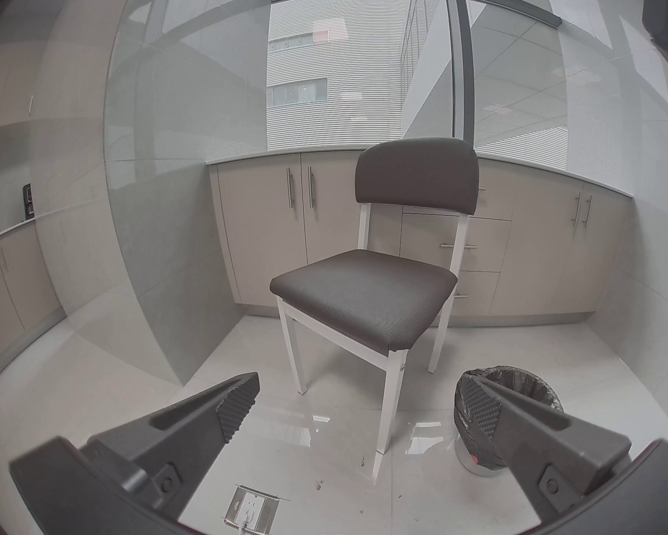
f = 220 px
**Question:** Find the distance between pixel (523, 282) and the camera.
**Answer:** 75.8 centimetres.

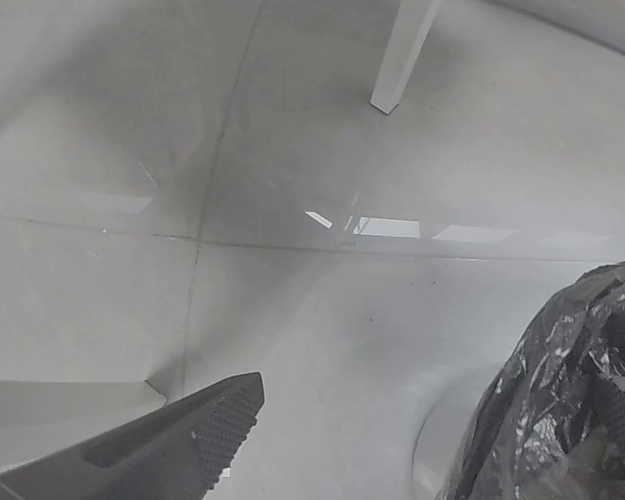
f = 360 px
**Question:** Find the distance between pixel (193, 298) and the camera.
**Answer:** 31.4 centimetres.

